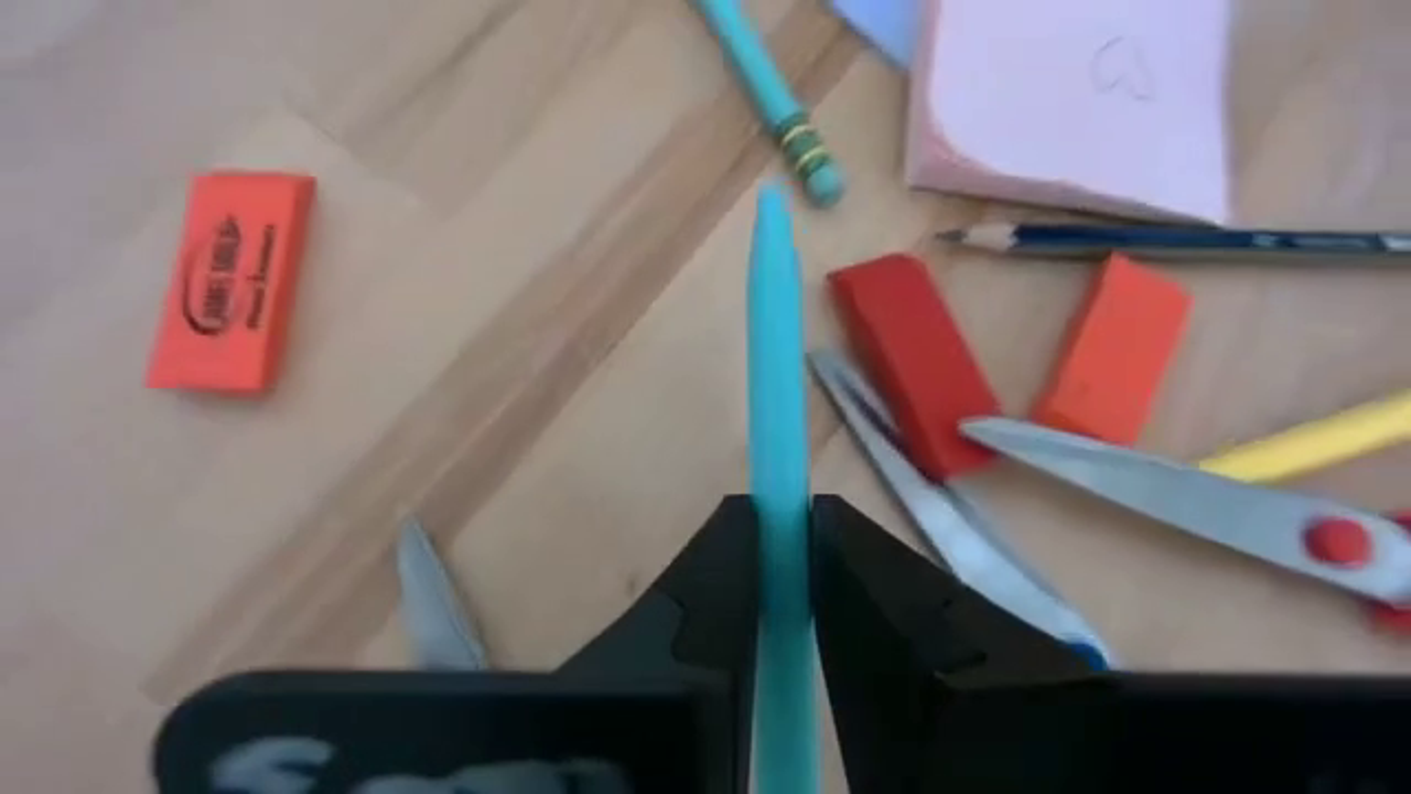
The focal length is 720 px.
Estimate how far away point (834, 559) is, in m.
0.084
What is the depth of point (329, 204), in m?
0.151
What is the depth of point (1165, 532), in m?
0.148
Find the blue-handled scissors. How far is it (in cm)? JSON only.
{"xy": [949, 517], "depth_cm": 14.1}
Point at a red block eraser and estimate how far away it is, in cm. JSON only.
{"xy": [905, 331], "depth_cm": 14.6}
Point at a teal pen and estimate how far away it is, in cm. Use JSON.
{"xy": [785, 709], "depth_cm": 9.7}
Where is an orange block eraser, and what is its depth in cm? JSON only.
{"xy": [228, 305], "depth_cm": 13.6}
